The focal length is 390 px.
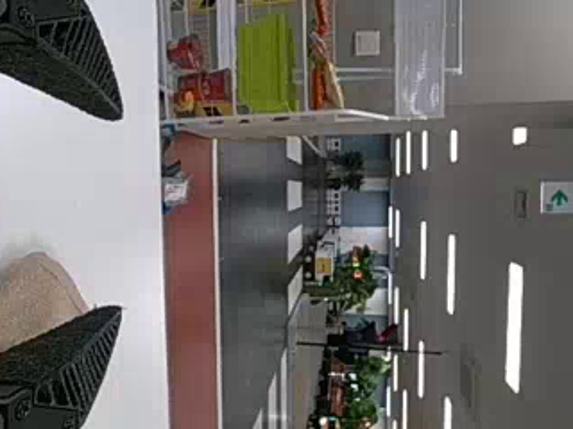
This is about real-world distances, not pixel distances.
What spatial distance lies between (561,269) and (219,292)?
2.734m

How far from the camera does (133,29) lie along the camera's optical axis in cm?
48.2

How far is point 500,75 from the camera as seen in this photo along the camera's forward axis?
1927 mm

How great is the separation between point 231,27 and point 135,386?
5.161 ft

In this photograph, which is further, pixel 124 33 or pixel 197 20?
pixel 197 20

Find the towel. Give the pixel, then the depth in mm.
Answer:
[20,308], 295 mm

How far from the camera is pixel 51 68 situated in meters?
0.152

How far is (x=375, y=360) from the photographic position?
1090.0 centimetres

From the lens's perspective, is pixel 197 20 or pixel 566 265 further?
pixel 566 265

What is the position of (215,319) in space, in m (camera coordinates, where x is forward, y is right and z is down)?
(3.159, -0.581, 0.859)

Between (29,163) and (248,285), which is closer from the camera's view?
(29,163)

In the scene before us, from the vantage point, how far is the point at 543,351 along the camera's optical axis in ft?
11.006

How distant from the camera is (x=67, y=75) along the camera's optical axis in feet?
0.518

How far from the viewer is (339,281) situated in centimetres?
922.2

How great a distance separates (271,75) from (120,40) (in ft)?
3.486

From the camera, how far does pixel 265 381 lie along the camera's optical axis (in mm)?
4934

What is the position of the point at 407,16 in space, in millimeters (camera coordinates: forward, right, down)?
(1562, 485, -797)

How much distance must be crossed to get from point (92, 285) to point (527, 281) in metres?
4.091
